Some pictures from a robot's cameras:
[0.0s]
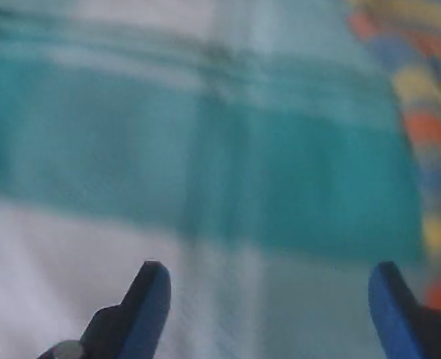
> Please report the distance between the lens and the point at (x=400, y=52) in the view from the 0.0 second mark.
about 7.6 inches
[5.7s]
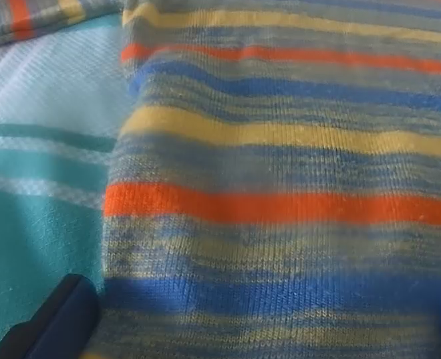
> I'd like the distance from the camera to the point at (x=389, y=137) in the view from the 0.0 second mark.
about 6.8 inches
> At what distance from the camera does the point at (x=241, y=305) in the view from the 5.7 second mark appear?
about 3.7 inches
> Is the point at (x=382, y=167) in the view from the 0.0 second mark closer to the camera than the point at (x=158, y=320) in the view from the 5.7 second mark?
no
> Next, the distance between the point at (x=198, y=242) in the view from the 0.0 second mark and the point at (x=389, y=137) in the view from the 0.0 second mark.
about 3.8 inches
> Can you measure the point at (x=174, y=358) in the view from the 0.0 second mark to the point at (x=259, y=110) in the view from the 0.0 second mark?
about 4.0 inches
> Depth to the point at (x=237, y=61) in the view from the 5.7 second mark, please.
about 6.2 inches
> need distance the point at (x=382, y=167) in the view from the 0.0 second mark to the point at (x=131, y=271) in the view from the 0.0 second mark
about 4.3 inches
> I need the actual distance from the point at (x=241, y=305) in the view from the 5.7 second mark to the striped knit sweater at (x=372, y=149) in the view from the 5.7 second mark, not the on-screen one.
about 2.7 inches
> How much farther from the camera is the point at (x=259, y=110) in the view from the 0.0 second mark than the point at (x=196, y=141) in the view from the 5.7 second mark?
1.8 inches
